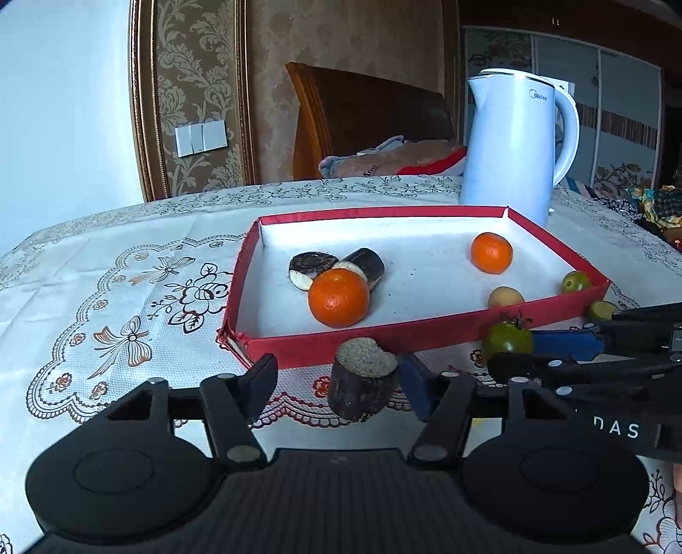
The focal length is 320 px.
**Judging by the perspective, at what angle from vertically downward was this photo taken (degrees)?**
About 59°

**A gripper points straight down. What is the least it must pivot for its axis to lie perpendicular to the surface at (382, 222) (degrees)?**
About 72°

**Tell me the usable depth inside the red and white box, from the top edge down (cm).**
About 3 centimeters

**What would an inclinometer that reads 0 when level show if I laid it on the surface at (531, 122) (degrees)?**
About 89°

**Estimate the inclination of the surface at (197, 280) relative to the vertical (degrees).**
About 90°

